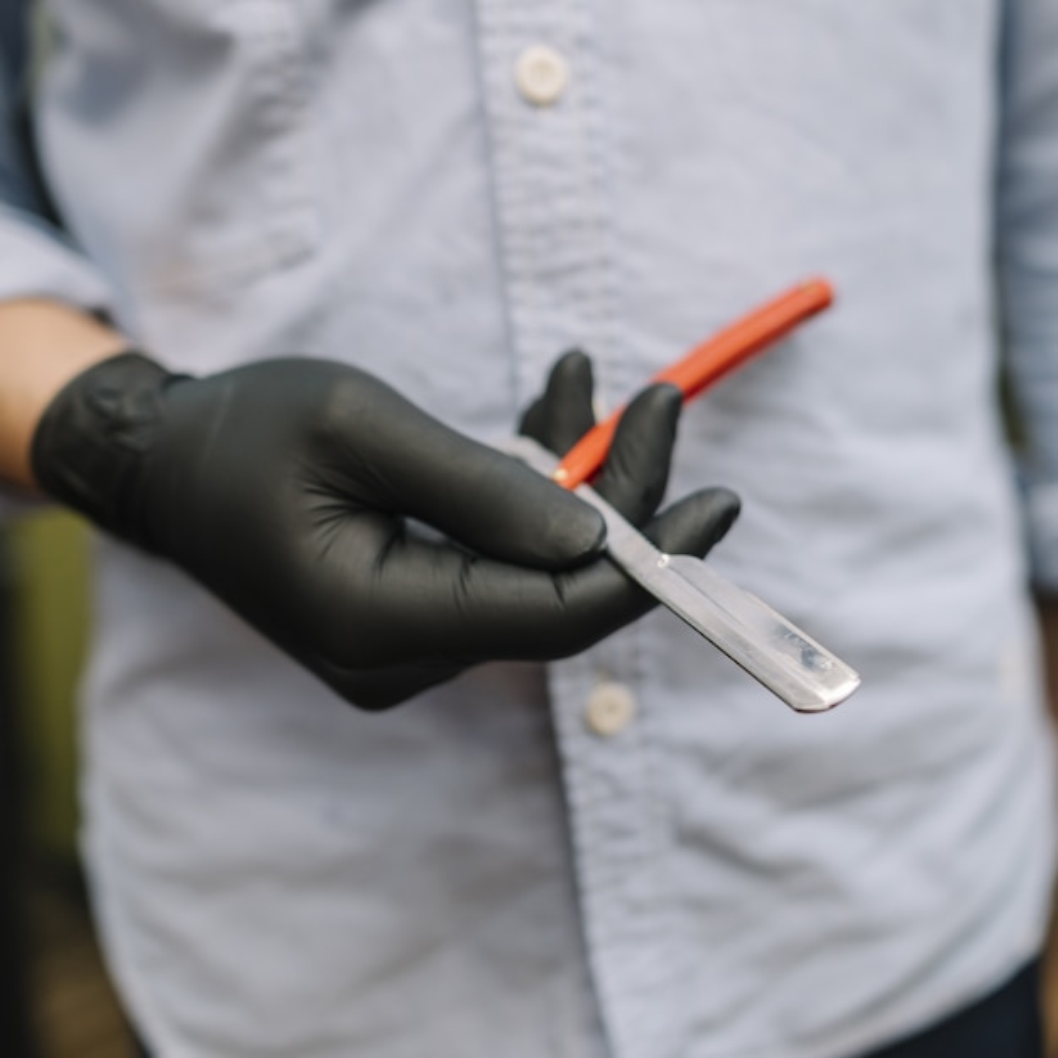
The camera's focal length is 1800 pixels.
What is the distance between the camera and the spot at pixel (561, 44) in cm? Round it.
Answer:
49 cm
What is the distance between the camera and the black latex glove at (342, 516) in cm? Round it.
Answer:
46 cm
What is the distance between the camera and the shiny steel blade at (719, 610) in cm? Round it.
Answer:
40 cm
